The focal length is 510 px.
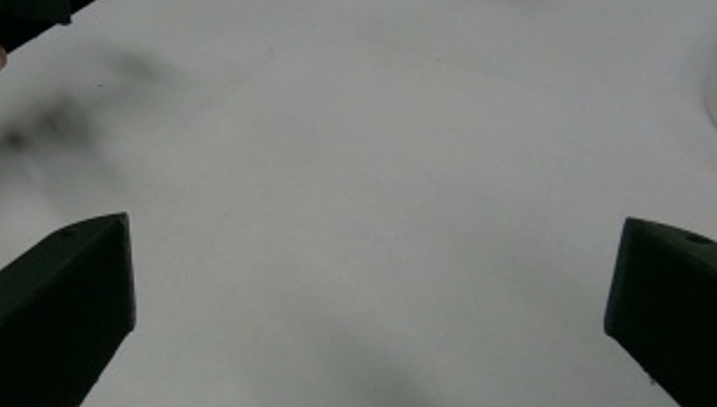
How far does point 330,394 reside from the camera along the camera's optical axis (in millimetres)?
175

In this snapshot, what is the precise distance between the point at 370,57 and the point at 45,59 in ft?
1.099

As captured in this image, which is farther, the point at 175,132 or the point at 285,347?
the point at 175,132

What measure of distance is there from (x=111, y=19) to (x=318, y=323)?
411mm

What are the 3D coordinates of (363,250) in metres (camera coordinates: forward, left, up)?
(0.210, -0.002, -0.019)

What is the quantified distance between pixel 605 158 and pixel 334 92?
0.466 ft

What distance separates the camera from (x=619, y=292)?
0.090 m

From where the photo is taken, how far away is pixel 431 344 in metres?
0.177

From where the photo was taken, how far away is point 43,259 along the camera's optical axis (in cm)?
7.2

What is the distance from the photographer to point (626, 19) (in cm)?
25.6

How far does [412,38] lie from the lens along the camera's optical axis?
0.977ft

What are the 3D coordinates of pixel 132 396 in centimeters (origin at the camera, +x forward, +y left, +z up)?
(19.4, 8.8, -7.6)

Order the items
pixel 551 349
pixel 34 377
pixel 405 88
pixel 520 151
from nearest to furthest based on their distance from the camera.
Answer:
pixel 34 377 → pixel 551 349 → pixel 520 151 → pixel 405 88

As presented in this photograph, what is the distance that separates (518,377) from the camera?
163mm

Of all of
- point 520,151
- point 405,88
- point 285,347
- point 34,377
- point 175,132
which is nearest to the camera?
point 34,377

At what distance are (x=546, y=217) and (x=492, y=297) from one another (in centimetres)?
3.9

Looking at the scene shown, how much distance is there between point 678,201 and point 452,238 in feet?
0.255

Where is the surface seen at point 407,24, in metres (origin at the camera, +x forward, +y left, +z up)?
(0.309, -0.029, 0.108)

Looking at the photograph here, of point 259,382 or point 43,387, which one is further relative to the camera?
point 259,382

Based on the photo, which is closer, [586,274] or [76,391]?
[76,391]

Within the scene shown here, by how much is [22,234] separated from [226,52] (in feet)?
0.579

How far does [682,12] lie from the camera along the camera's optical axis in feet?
0.813

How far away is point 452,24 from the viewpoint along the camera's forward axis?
0.295 metres
